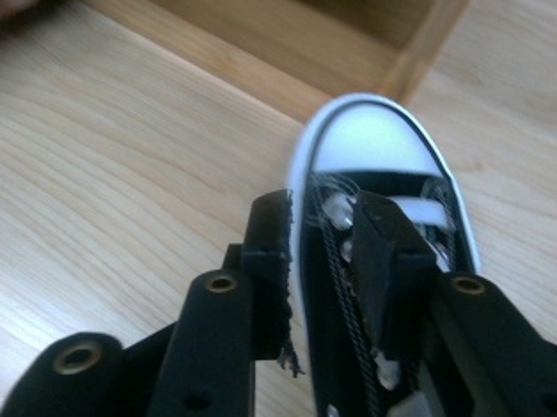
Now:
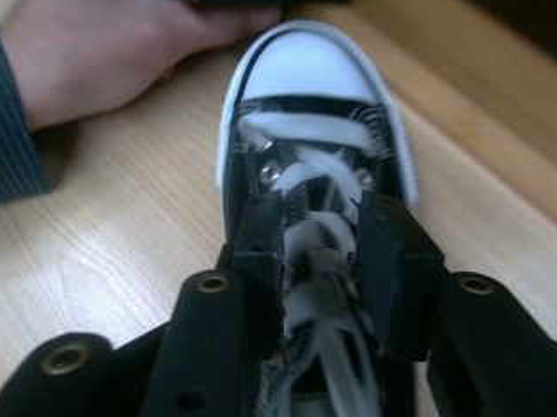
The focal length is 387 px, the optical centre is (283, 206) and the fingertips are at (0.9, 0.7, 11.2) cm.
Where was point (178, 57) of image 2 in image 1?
out of view
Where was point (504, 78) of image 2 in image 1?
[254, 19]
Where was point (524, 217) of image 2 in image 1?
[282, 124]
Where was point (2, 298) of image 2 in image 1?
out of view
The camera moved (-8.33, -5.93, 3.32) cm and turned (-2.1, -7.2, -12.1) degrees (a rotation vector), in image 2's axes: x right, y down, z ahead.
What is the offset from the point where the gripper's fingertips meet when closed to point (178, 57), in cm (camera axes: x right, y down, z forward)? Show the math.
In image 1: out of view, so can't triangulate
Depth by eye ≈ 18.6 cm
Right of the camera = (x - centre x) · depth / focal length = (178 - 283) · 18.6 / 387 = -5.0 cm
Down from the camera = (y - centre y) · depth / focal length = (57 - 206) · 18.6 / 387 = -7.2 cm
From the fingertips = (right, down, depth) - fingertips = (-5.0, -7.2, 18.6) - (0.9, 0.7, 11.2) = (-5.9, -7.9, 7.4) cm
Is that point where the fingertips would close? no
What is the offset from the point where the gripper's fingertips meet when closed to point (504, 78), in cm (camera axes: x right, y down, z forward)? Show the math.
In image 1: (254, 19)
Lens distortion: small
With the camera's turn undone = (254, 19) rotated by (2.1, 7.2, 12.1) degrees = (345, 3)
Disparity in x = 345 - 504 = -159 px
Pixels from centre = 345 - 283 = 62 px
Depth = (focal length · move right - pixels from centre · move ahead) / disparity = (387 · (-8.33) - 62 · 3.32) / (-159) = (-3223.71 - 205.84) / (-159) = -3429.55 / (-159) = 21.6 cm
Right of the camera ≈ 12.5 cm
Down from the camera ≈ -7.2 cm
From the fingertips = (right, down, depth) - fingertips = (12.5, -7.2, 21.6) - (0.9, 0.7, 11.2) = (11.6, -7.9, 10.4) cm
Is that point where the fingertips would close? no
